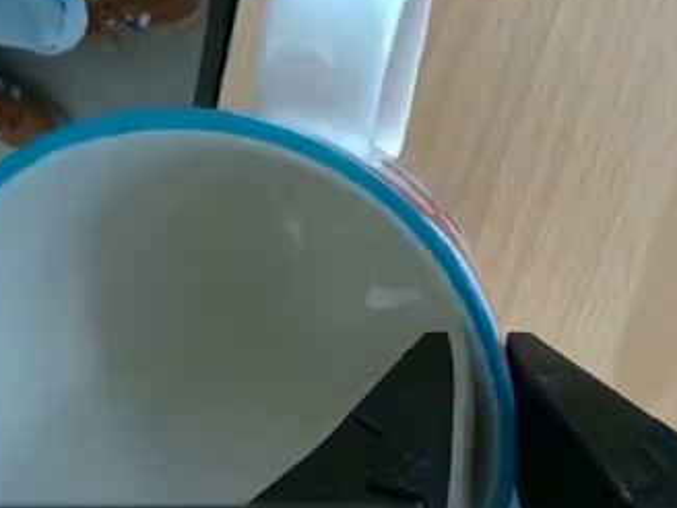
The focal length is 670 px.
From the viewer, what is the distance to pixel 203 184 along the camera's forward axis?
116 millimetres

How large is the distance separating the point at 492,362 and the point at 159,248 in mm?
64

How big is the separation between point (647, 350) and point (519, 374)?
4.23 inches

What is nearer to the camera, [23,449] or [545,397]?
[545,397]

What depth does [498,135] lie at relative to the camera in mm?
174

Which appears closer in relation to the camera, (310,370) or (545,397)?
(545,397)

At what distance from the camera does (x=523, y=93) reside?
0.561 ft

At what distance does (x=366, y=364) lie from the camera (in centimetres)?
12.7

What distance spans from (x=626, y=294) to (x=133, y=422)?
0.128m

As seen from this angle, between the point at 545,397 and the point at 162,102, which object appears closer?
the point at 545,397

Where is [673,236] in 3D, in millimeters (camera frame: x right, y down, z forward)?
(91, -5, 172)

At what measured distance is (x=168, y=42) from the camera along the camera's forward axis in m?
1.066

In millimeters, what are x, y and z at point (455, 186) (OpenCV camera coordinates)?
(32, -18, 178)

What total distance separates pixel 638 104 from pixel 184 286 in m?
0.122

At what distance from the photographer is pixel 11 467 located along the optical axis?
0.113 metres

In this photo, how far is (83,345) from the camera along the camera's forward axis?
12.2 centimetres

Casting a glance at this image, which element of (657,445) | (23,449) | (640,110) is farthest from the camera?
(640,110)

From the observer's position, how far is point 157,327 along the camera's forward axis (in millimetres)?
127

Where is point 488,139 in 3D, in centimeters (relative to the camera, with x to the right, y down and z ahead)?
(4.0, -3.0, 17.5)

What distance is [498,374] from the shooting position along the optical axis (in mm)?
87

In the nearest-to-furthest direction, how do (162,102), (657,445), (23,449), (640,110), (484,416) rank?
(657,445) < (484,416) < (23,449) < (640,110) < (162,102)

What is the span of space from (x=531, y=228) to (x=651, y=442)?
11.6 centimetres

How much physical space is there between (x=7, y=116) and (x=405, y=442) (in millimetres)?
1193
